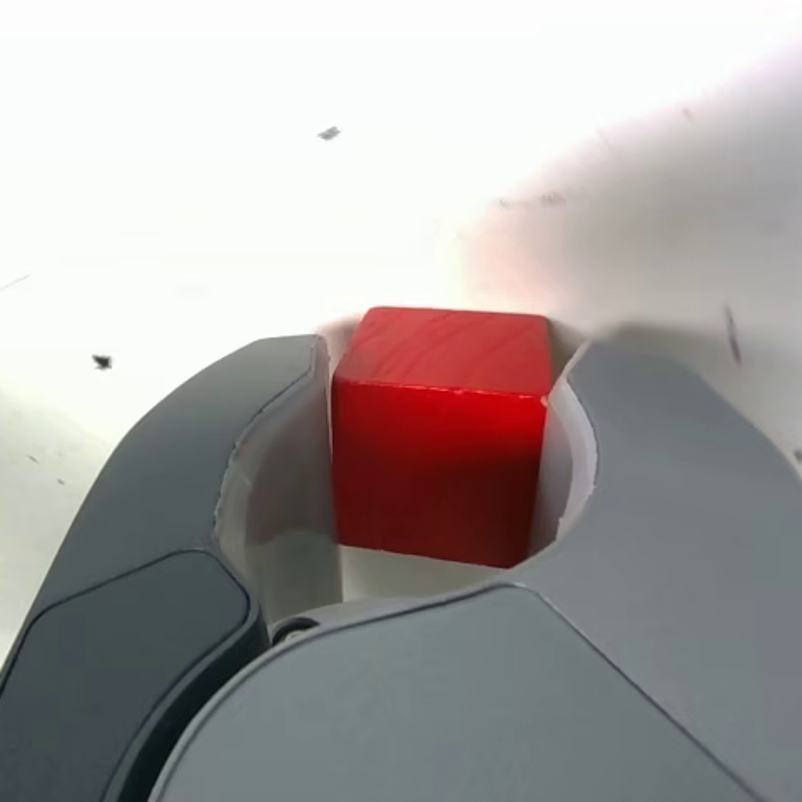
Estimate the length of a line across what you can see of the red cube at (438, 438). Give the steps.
Physical size ≈ 5.4 cm
Edge pixels: (431, 556), (447, 310)
Size in the image = √((447 − 431)² + (556 − 310)²) = 247 px
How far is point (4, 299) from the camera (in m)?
0.182
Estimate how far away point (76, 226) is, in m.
0.165
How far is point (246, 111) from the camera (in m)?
0.141
